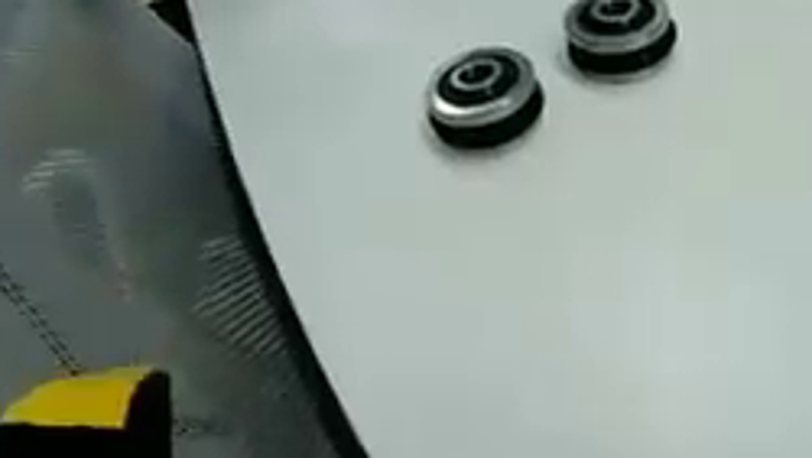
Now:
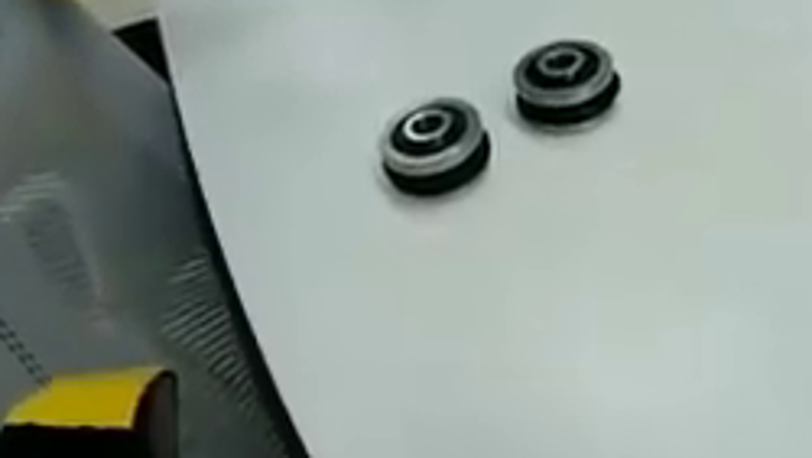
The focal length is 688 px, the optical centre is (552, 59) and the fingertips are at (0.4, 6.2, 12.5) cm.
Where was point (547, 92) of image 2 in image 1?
[601, 39]
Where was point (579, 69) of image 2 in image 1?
[634, 16]
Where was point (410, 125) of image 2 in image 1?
[458, 74]
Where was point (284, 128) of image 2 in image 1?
[320, 89]
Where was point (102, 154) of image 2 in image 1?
[131, 128]
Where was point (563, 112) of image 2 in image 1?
[618, 59]
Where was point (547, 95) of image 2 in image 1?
[601, 42]
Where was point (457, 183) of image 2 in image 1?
[508, 135]
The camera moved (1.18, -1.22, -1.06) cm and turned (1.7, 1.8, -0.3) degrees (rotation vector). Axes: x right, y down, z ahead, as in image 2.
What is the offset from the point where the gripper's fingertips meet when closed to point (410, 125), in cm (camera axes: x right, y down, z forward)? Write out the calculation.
In image 1: (458, 74)
Lens distortion: small
With the camera's turn undone = (458, 74) rotated by (-1.7, -1.8, 0.3) degrees = (436, 94)
Disparity in y = 94 - 125 = -31 px
Pixels from centre = 94 - 59 = 35 px
Depth = (focal length * move down - pixels from centre * move ahead) / disparity = (688 * (-1.22) - 35 * (-1.06)) / (-31) = (-839.36 - (-37.1)) / (-31) = -802.26 / (-31) = 25.9 cm
Right of the camera = (x - centre x) * depth / focal length = (410 - 552) * 25.9 / 688 = -5.3 cm
Down from the camera = (y - centre y) * depth / focal length = (125 - 59) * 25.9 / 688 = 2.5 cm
From the fingertips = (right, down, depth) - fingertips = (-5.3, 2.5, 25.9) - (0.4, 6.2, 12.5) = (-5.7, -3.7, 13.4) cm
Is that point where the fingertips would close? no
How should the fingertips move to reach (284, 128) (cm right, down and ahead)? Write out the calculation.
In image 1: (320, 89)
Lens distortion: too large to triangulate
Estimated depth ~ 31.2 cm
Right of the camera ~ -12.9 cm
Down from the camera ~ 3.3 cm
From the fingertips = (right, down, depth) - fingertips = (-12.9, 3.3, 31.2) - (0.4, 6.2, 12.5) = (-13.3, -2.9, 18.7) cm
Is that point where the fingertips would close? no
